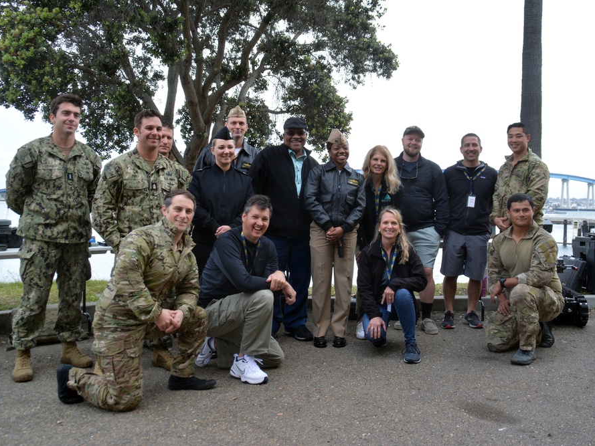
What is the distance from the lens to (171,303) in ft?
12.8

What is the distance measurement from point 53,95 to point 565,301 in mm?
12155

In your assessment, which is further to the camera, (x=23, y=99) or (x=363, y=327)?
(x=23, y=99)

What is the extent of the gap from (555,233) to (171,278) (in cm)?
2937

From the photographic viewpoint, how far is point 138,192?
418 centimetres

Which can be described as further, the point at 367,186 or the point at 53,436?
the point at 367,186

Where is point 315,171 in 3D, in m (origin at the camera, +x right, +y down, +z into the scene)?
(0.18, -0.50, 4.95)

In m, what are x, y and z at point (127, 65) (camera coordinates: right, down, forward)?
(-4.31, -3.99, 12.96)

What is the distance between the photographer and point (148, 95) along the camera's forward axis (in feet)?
47.1

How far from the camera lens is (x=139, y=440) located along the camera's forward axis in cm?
284

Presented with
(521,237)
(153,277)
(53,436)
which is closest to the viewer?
(53,436)

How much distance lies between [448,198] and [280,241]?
1947mm

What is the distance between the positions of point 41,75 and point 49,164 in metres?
9.21

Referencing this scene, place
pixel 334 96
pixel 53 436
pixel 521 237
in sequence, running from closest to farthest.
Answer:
pixel 53 436, pixel 521 237, pixel 334 96

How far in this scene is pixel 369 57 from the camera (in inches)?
630

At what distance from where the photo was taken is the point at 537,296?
4488 mm

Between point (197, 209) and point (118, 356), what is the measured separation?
5.68ft

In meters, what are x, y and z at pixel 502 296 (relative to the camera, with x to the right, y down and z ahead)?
(1.91, 0.69, 4.70)

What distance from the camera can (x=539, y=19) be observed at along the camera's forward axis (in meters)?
7.89

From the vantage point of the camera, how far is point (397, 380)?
388cm

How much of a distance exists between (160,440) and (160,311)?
80 centimetres

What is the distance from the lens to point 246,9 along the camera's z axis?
13462 mm
